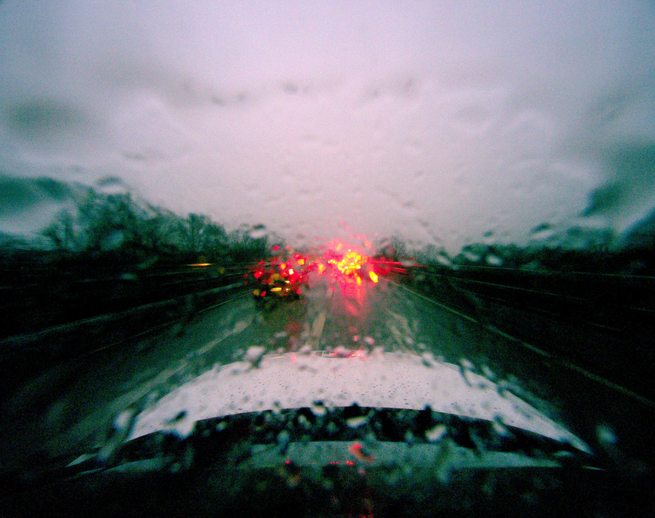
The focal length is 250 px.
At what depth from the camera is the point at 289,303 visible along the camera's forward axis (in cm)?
771

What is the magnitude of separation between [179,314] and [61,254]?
1848 inches

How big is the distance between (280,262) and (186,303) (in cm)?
375

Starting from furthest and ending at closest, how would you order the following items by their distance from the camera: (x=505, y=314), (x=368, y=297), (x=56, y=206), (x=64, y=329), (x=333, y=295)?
(x=56, y=206) → (x=333, y=295) → (x=368, y=297) → (x=505, y=314) → (x=64, y=329)

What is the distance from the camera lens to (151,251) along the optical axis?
28942mm

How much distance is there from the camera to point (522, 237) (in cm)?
503

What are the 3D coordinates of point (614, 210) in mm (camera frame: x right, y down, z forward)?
(12933, -2106, 11209)

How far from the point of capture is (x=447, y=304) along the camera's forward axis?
305 inches

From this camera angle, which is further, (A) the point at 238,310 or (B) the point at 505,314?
(A) the point at 238,310

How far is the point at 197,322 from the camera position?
6.03m

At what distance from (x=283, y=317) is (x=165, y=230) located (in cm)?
2975

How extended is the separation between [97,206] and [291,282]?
44.7 m

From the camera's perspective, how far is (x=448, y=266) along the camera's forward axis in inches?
380

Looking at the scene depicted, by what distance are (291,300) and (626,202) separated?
15.2 meters

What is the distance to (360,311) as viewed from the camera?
6.91 m

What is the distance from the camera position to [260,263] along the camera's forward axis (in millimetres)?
7866

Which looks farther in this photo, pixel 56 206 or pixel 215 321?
pixel 56 206

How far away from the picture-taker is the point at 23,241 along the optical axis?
1272 inches

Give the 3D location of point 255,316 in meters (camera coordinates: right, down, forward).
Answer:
(-2.16, 1.64, 6.90)

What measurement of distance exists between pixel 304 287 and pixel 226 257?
40.2 metres

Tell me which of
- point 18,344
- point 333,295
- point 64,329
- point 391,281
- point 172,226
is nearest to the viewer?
point 18,344

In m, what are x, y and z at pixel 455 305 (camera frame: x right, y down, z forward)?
(3.78, 1.45, 7.52)

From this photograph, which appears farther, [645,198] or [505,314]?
[645,198]
